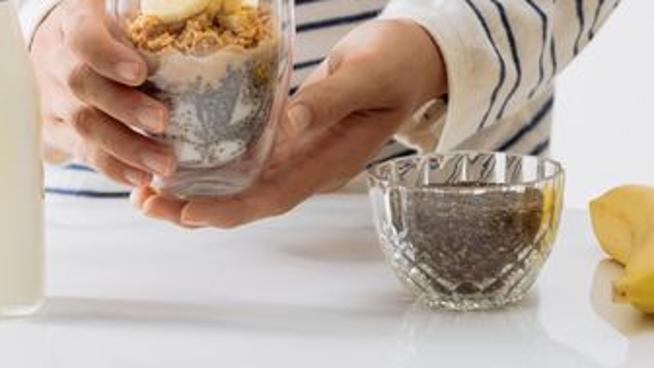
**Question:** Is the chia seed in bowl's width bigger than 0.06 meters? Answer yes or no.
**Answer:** yes

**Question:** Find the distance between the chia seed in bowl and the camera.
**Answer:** 1.35 meters

